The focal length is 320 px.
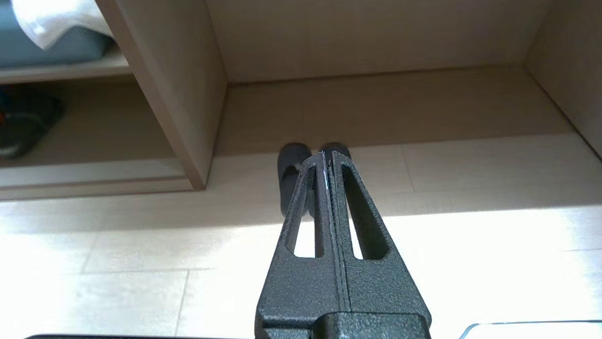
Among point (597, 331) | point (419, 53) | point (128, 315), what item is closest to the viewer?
point (597, 331)

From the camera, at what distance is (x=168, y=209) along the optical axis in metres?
0.940

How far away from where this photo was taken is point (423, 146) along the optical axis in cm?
101.4

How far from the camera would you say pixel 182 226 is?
900 millimetres

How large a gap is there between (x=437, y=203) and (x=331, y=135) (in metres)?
0.393

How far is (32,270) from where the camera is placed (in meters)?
0.853

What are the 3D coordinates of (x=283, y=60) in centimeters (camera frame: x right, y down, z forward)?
(-6.3, -40.9, 120.8)

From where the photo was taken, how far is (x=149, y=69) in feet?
2.142

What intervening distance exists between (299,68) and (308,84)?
0.069m

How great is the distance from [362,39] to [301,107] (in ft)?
1.067

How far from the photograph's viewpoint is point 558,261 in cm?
75.9

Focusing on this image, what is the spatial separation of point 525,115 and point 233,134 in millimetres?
977

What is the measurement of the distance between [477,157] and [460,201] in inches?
7.11

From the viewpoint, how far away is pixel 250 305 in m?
0.749

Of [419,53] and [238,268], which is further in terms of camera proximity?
[419,53]

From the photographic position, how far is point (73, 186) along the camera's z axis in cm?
94.2

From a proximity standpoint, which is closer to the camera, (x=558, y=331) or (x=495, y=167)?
(x=558, y=331)

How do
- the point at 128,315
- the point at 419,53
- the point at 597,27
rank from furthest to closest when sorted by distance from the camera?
1. the point at 419,53
2. the point at 597,27
3. the point at 128,315

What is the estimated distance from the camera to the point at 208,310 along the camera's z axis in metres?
0.750

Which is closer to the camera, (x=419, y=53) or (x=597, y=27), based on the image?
(x=597, y=27)

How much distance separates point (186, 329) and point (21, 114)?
3.013ft

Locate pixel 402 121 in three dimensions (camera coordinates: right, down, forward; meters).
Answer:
(0.345, -0.163, 1.085)

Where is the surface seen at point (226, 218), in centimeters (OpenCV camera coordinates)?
(-21.0, 13.9, 90.5)
